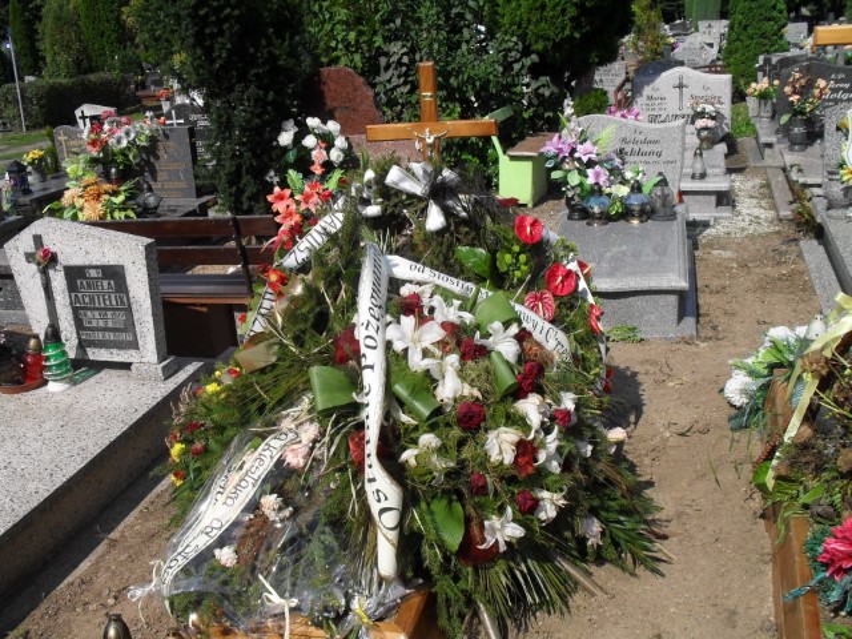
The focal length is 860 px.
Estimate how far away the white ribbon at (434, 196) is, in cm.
340.0
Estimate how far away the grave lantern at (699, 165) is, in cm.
710.0
